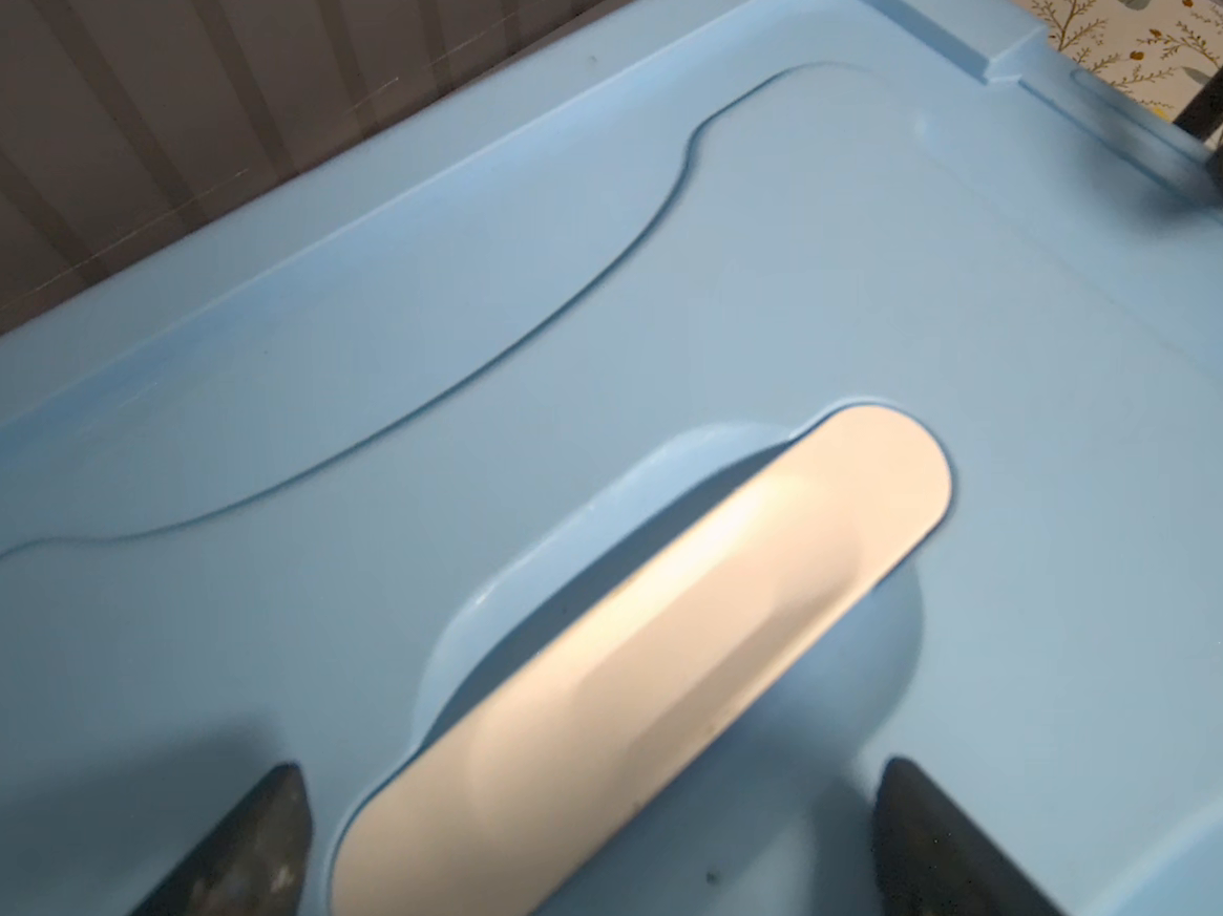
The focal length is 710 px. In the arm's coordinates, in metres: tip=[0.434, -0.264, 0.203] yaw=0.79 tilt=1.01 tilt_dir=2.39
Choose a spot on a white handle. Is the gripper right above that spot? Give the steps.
White handle: pixel (493, 815)
Going straight down, the gripper lands at: (584, 809)
Offset right in the picture ≈ -0.013 m
Offset up in the picture ≈ 0.000 m
Picture right, in the arm's axes = (cos(yaw), sin(yaw)) = (cos(0.79), sin(0.79)) = (0.704, 0.710)
Picture up, in the arm's axes = (-sin(yaw), cos(yaw)) = (-0.710, 0.704)
Move = offset right × picture right + offset up × picture up = -0.013 × (0.704, 0.710) + 0.000 × (-0.710, 0.704) = (-0.009, -0.009) m
Target = tip + move = (0.434, -0.264) + (-0.009, -0.009) = (0.425, -0.273) m
Length of the move = √((-0.009)² + (-0.009)²) = 0.013 m
Lined up (within 0.02 m)? 0.013 < 0.02, so yes
